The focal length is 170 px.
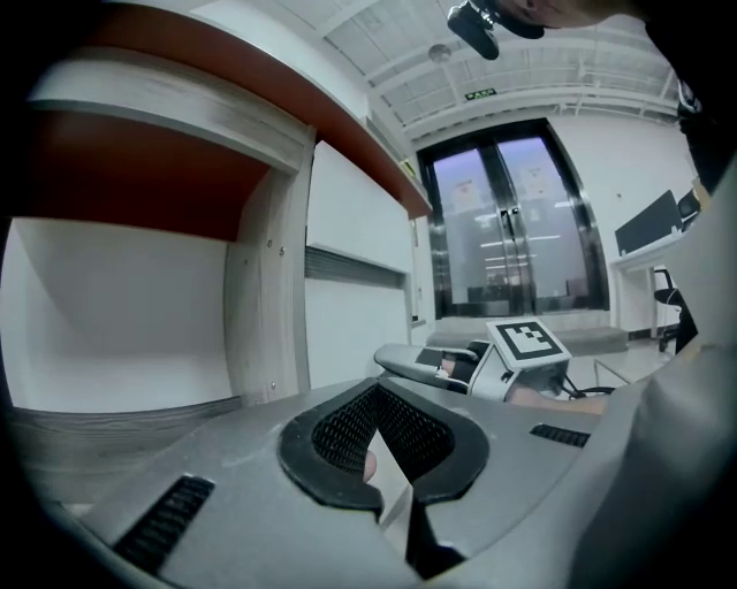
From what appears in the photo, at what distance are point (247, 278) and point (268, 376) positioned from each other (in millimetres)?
136

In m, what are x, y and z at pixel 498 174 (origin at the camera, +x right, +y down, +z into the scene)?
(1.523, -1.456, 1.572)

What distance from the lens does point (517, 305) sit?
1.493 m

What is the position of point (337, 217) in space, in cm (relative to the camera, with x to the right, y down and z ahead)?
(-3.3, -7.4, 15.8)

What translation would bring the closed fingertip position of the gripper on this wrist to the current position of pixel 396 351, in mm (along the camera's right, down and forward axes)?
(19, 10, 76)

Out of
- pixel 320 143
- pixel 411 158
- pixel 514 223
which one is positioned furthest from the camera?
pixel 411 158

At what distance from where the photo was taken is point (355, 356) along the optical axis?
19.2 cm

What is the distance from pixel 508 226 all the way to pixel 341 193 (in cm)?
217.2

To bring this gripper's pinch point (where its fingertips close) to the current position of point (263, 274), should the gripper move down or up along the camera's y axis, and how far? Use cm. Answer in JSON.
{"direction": "up", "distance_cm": 7.5}

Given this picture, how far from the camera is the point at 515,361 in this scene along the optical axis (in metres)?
0.107

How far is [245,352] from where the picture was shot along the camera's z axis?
0.211 metres

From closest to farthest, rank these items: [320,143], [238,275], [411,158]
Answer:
[320,143], [238,275], [411,158]

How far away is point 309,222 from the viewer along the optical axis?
5.35 inches

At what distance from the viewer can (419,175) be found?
203.3cm

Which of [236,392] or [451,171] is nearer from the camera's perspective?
[236,392]

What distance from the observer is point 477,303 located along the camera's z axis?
1.754 metres

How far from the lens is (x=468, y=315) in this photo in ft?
5.923

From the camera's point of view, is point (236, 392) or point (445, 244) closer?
point (236, 392)

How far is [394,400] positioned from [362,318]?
12.9 cm

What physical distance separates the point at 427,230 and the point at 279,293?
1995 millimetres

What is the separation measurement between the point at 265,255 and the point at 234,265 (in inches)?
6.70

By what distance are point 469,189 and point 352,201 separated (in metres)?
2.379

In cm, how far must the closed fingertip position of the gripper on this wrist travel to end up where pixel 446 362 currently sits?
7.3

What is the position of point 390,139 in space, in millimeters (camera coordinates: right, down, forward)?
(219, -1789, 1605)

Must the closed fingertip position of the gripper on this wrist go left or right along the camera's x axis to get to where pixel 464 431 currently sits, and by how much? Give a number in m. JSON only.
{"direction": "right", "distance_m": 0.026}

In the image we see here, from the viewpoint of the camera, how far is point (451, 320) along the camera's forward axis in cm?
176.3
